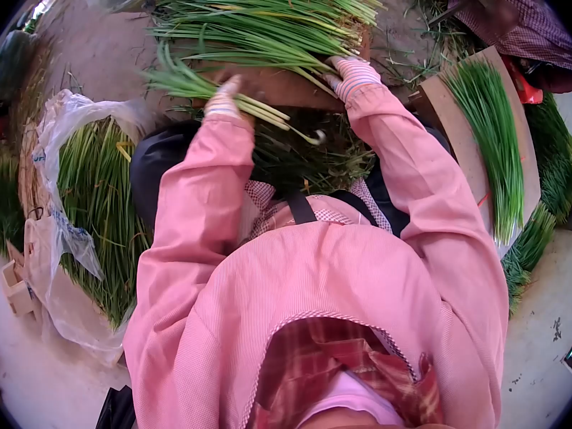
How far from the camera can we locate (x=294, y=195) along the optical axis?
38.1 cm

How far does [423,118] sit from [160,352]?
1.970 ft

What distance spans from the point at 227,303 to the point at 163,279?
4.15 inches

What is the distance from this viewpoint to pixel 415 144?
249mm

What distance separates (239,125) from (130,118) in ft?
0.897

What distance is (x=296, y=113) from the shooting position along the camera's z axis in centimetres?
57.8

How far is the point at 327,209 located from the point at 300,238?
0.101m

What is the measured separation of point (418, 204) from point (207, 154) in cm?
26.7

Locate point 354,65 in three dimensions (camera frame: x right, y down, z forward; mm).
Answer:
(112, -245, 288)

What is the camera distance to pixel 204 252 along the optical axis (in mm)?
248

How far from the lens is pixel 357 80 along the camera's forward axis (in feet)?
0.931

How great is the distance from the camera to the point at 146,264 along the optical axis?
0.232 meters

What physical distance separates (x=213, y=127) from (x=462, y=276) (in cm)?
34.2

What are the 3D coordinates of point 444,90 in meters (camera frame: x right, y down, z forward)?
(0.334, -0.263, 0.316)

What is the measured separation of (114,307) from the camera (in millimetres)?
437

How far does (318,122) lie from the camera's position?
1.917 feet

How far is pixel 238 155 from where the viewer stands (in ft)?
0.902

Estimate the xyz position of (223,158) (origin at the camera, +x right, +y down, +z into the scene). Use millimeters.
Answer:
(-80, -71, 265)
